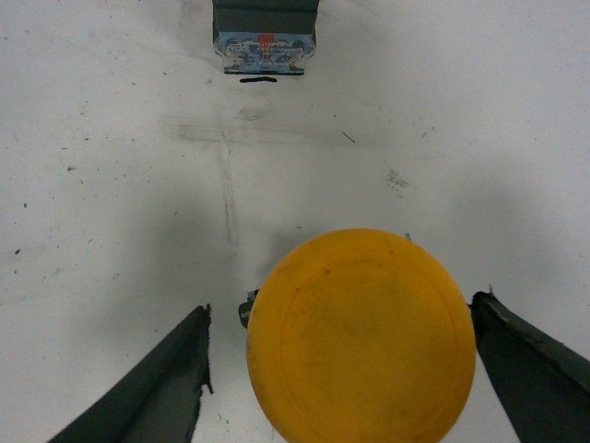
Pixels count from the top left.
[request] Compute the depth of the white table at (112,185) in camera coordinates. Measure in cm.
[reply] It's about 13.7 centimeters away.
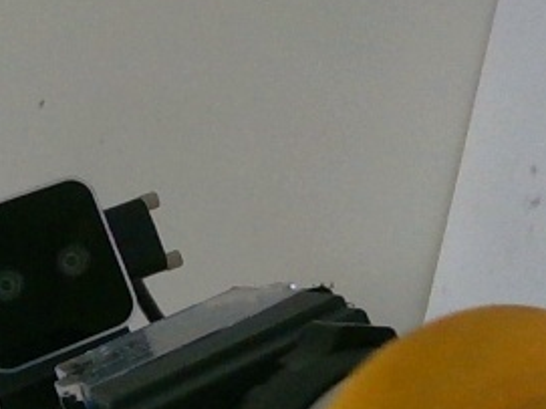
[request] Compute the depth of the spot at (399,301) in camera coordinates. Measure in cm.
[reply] It's about 84.0 centimeters away.
